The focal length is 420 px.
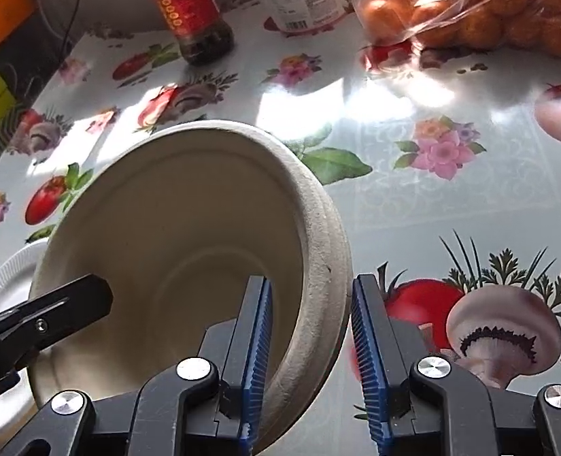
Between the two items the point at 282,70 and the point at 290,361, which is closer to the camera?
the point at 290,361

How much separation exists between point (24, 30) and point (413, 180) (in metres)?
0.758

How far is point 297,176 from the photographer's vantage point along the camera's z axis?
125 mm

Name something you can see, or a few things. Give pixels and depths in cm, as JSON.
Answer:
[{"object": "bowl", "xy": [185, 221], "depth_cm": 17.9}, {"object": "plate", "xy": [2, 282], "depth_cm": 31.3}]

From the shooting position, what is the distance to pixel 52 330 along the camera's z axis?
0.136 m

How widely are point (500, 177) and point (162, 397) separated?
21.8 centimetres

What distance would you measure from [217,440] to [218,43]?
445 mm

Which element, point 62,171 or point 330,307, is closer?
point 330,307

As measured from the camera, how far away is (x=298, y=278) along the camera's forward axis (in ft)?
0.482

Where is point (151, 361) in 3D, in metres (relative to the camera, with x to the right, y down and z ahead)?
(-0.057, 0.060, 0.174)

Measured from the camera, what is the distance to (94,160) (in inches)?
16.07

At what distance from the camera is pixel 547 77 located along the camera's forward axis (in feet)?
0.817

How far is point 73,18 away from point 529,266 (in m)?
0.793

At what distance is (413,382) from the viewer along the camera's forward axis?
8.0 centimetres

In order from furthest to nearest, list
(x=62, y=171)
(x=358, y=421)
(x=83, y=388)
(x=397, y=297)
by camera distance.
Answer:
(x=62, y=171)
(x=397, y=297)
(x=358, y=421)
(x=83, y=388)

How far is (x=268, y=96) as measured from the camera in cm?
35.6

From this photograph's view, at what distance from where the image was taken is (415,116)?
27.6 centimetres

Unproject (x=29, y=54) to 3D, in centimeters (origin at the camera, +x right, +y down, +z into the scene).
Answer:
(-48.8, -31.4, 64.6)
